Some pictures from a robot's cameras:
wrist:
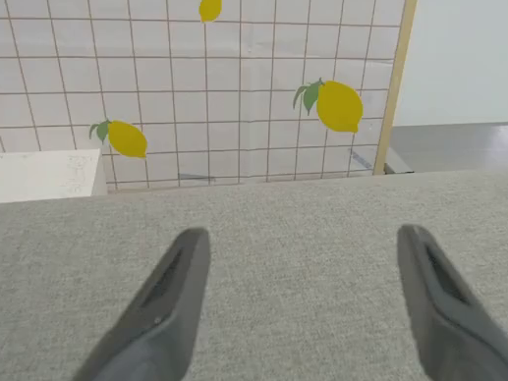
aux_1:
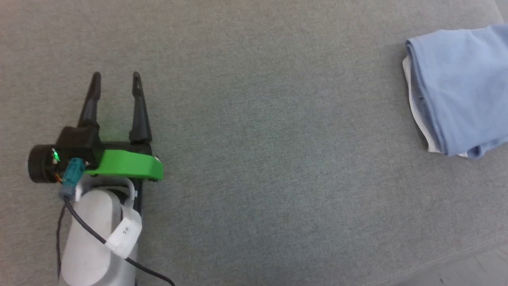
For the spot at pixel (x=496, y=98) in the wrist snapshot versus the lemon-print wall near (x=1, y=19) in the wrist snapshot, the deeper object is the spot at pixel (x=496, y=98) in the wrist snapshot.
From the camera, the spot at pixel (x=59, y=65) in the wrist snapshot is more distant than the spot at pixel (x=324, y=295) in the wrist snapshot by 49.3 centimeters.
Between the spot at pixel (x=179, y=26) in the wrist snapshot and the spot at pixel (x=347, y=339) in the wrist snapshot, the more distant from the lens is the spot at pixel (x=179, y=26) in the wrist snapshot.
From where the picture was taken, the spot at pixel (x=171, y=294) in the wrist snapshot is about 8.9 centimeters away.
